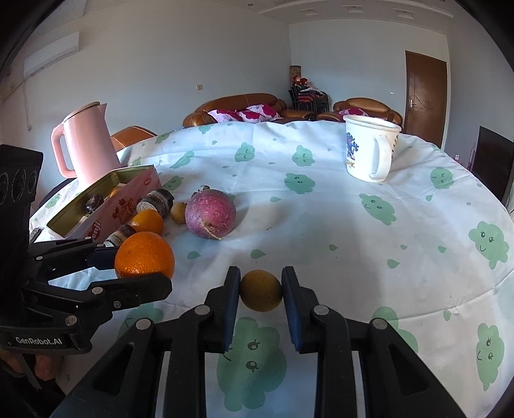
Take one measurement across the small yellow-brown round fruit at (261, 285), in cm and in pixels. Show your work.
Actual span ≈ 2.6 cm
Opposite edges: (261, 269), (261, 312)
Apparent span = 312 − 269 = 43 px
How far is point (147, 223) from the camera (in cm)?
19.3
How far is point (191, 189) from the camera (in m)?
0.298
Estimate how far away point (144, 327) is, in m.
0.062
